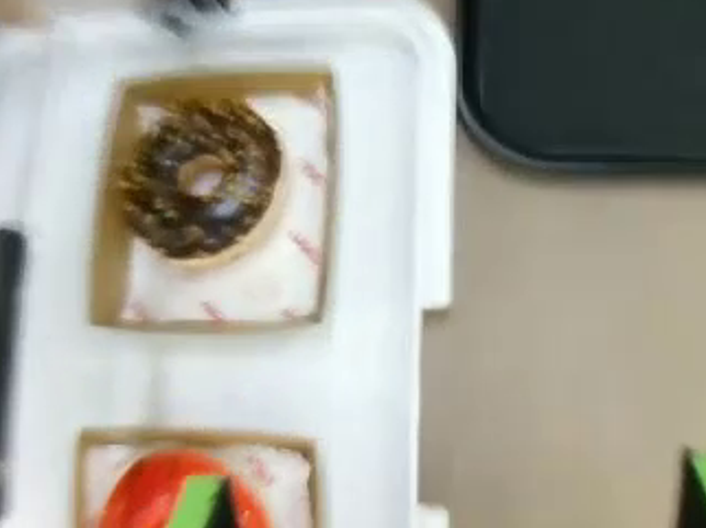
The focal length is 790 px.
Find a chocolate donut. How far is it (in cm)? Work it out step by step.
Location: (200, 180)
Edge pixels: (154, 248), (251, 108)
Size in the image = sqrt((251 - 154)^2 + (248 - 108)^2) = 170 px
Physical size ≈ 9.3 cm
Depth = focal length * physical size / size in the image = 790 * 9.3 / 170 = 43.2 cm
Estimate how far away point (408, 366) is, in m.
0.412
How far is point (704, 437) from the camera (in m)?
0.395
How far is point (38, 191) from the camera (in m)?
0.455
